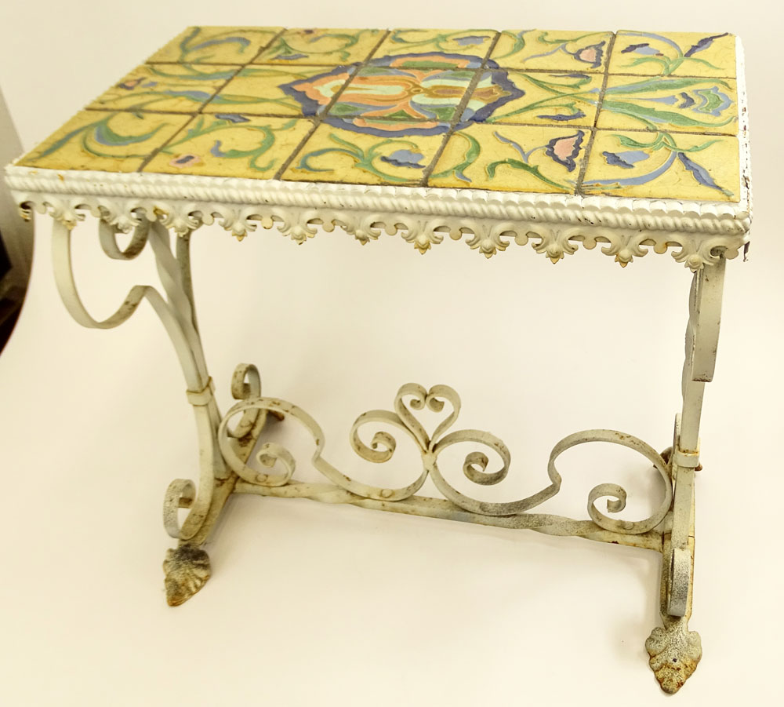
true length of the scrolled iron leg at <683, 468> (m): 0.476
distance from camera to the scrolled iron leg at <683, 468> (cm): 164.3
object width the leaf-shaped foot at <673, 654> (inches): 2.4
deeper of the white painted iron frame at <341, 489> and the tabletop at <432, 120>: white painted iron frame
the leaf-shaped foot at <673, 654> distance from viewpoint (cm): 165.1
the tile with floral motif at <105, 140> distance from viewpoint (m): 1.585
